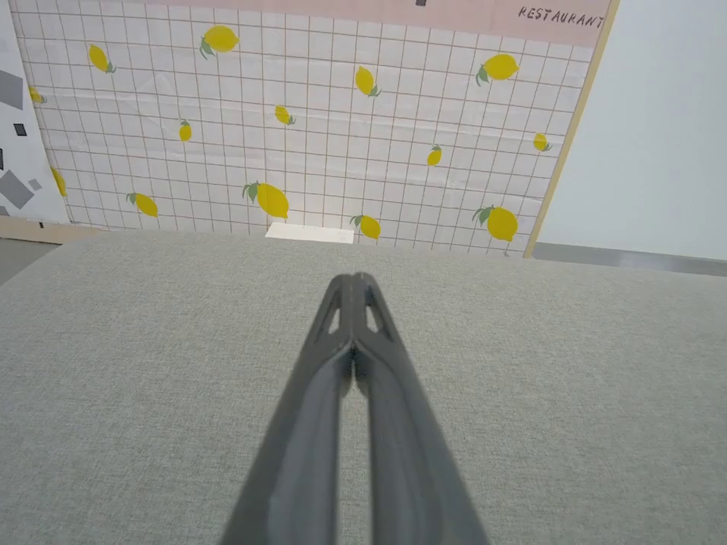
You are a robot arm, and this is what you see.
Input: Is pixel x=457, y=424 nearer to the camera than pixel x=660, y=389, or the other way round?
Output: Pixel x=457, y=424
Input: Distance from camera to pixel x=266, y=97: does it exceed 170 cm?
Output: No
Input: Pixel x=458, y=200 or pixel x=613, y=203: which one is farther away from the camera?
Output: Pixel x=613, y=203
